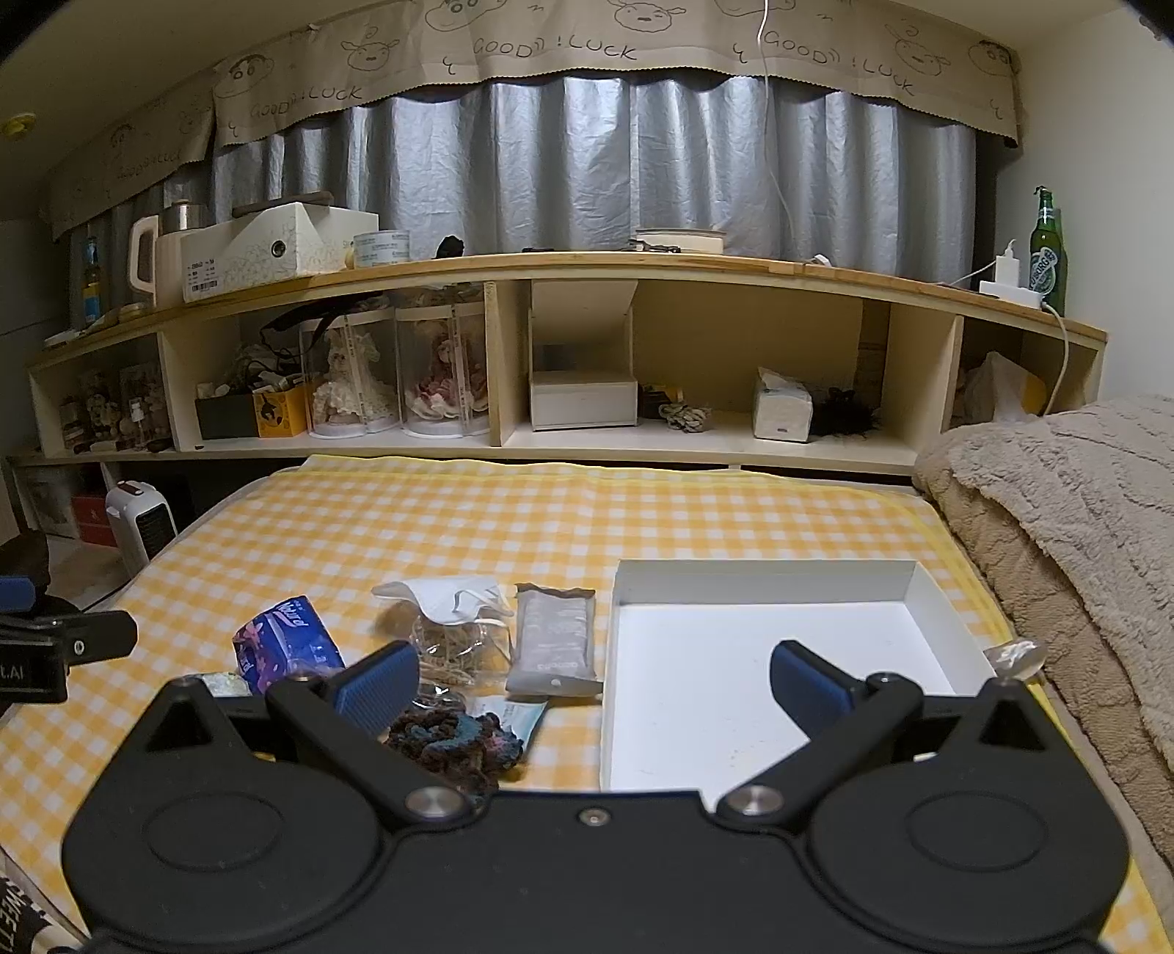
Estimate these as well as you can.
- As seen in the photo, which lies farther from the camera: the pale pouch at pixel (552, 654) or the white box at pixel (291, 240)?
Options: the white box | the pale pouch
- the white box
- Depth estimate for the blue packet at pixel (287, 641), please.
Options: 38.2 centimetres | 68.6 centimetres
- 38.2 centimetres
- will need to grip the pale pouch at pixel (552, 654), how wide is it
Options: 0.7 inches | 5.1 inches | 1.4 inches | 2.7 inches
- 2.7 inches
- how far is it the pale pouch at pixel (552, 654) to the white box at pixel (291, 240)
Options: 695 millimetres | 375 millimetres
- 695 millimetres
